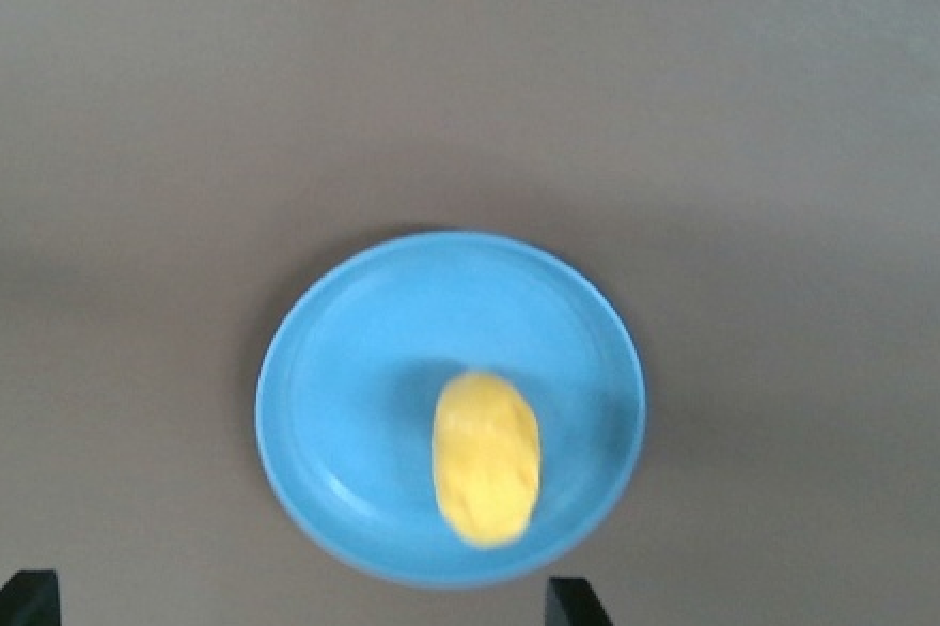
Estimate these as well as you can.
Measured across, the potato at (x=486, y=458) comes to 51 millimeters.
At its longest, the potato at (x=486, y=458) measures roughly 89 millimeters.
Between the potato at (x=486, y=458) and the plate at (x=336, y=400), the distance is 88 millimeters.
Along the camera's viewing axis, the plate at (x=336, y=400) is 435 millimeters out.
